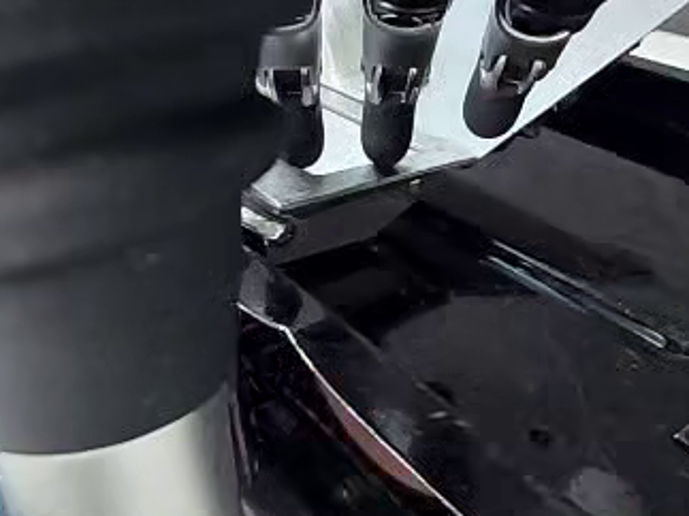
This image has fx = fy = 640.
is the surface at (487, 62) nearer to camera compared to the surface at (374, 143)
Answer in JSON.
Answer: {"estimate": true}
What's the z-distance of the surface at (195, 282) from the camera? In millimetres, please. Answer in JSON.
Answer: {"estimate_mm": 64}
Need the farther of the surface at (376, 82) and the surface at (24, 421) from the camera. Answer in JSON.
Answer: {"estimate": "surface at (376, 82)"}
